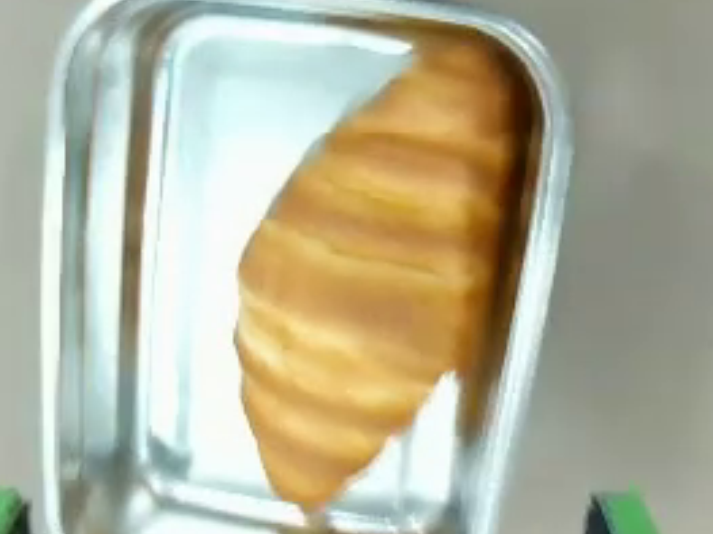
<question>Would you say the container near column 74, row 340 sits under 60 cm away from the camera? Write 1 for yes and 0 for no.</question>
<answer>1</answer>
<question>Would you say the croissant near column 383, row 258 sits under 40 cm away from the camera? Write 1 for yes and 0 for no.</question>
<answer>1</answer>
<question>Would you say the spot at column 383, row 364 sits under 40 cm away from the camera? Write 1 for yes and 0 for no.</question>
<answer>1</answer>
